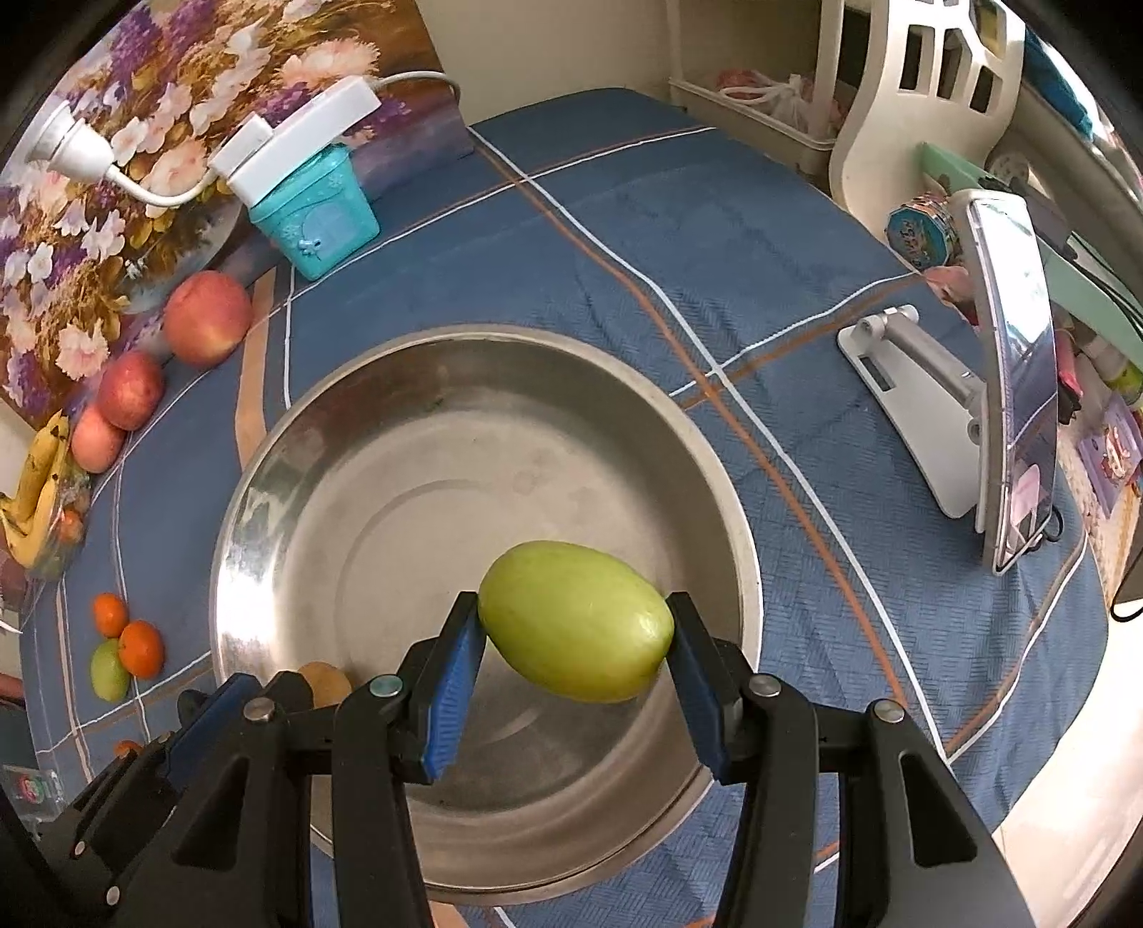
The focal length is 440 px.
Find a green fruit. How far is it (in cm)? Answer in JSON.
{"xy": [577, 623], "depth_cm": 9.3}
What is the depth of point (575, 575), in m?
0.099
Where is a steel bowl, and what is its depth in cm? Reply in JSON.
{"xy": [446, 449], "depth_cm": 19.3}
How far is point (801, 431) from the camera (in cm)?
17.3
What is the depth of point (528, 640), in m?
0.095
